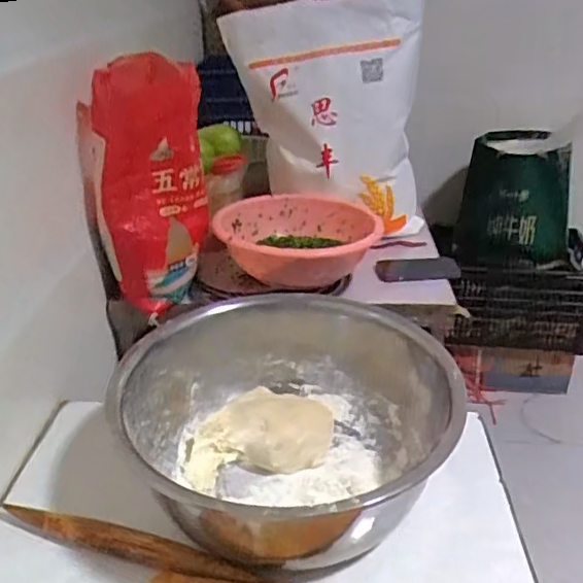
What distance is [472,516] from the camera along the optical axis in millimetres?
716

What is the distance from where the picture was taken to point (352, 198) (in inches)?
51.73

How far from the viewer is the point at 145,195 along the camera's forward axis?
1.02 metres

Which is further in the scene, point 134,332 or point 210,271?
point 210,271

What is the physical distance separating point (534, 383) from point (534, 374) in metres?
0.03

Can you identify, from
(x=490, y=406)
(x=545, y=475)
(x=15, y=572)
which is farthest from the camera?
(x=490, y=406)

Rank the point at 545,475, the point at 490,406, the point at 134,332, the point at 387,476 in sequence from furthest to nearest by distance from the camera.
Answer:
the point at 490,406 > the point at 545,475 > the point at 134,332 > the point at 387,476

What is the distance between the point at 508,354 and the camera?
1968 mm

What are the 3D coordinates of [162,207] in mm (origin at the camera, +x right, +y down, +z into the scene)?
(-221, -143, 1059)

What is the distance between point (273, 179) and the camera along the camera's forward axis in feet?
4.50

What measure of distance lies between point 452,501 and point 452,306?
0.41 meters

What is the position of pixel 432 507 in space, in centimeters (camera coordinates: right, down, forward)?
(16.6, 25.4, 73.1)

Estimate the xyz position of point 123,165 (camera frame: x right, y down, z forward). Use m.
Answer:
(-0.265, -0.198, 0.976)

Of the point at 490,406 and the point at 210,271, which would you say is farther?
the point at 490,406

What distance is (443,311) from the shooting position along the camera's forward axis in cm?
106.1

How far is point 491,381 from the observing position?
2013 mm

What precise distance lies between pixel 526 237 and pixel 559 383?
19.22 inches

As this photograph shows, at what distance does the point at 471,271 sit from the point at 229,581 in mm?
1524

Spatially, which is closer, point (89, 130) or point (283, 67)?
point (89, 130)

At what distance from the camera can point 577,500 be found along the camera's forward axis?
1.82m

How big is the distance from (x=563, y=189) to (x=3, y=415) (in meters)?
1.56

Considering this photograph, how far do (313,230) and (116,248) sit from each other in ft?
1.36

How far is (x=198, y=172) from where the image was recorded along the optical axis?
1076mm
